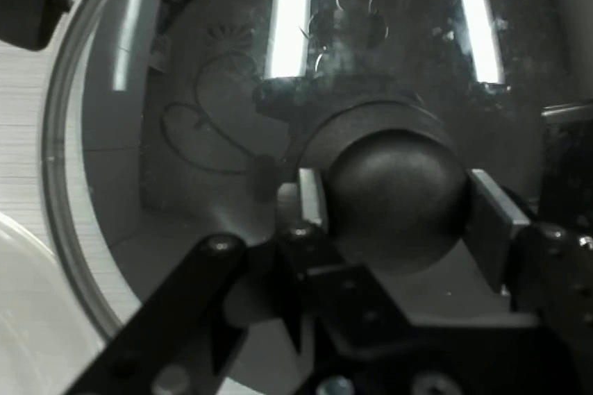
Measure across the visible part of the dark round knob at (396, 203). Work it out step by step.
Real size ≈ 4.3 cm
Endpoints: (394, 131), (399, 272)
Apparent size = sqrt((399 - 394)^2 + (272 - 131)^2) = 141 px
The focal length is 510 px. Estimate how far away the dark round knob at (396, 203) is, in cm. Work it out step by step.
Distance = focal length * real size / apparent size = 510 * 4.3 / 141 = 15.6 cm
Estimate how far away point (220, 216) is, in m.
0.199
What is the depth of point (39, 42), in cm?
20.6
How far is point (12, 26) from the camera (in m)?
0.198
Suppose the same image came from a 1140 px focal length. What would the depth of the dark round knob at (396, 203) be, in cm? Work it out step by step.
Distance = focal length * real size / apparent size = 1140 * 4.3 / 141 = 34.8 cm
